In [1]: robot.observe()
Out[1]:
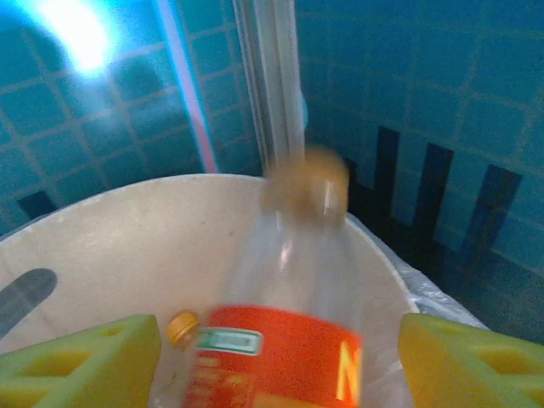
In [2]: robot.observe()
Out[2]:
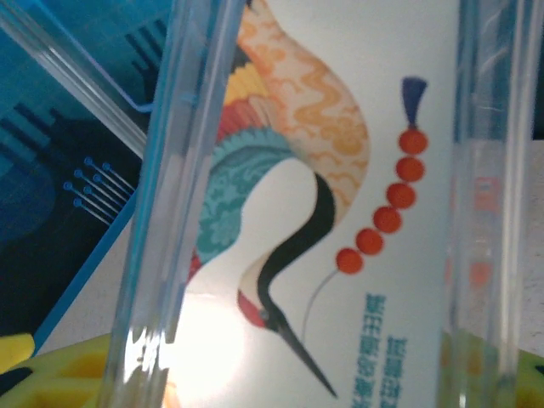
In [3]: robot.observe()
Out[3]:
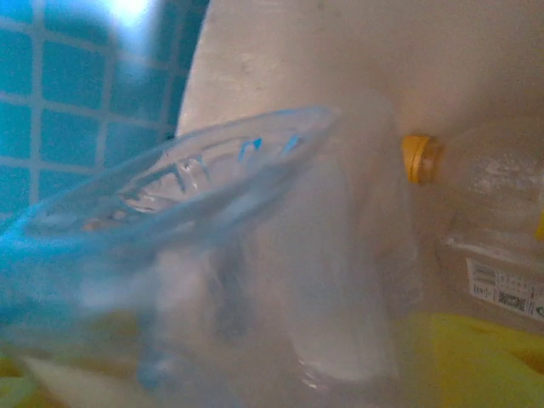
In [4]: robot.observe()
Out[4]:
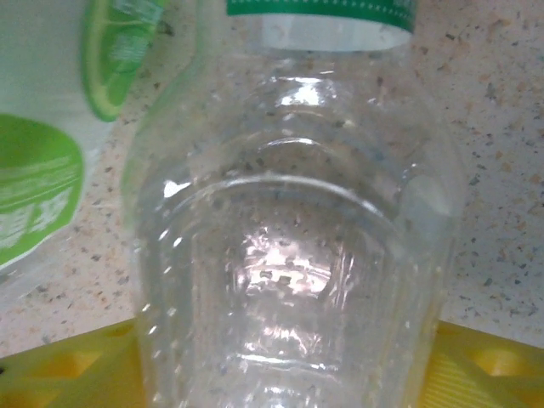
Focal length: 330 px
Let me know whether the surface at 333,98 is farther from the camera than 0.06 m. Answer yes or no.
yes
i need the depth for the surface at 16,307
I'd say 0.130 m.
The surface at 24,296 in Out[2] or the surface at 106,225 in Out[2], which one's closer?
Closer: the surface at 24,296 in Out[2]
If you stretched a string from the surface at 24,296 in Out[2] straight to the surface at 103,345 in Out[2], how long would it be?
0.799 m
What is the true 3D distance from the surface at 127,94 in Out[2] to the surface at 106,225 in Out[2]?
approx 0.320 m
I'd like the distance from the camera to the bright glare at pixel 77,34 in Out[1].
About 0.228 m from the camera.
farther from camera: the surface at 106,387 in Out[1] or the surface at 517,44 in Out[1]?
The surface at 517,44 in Out[1] is the more distant one.
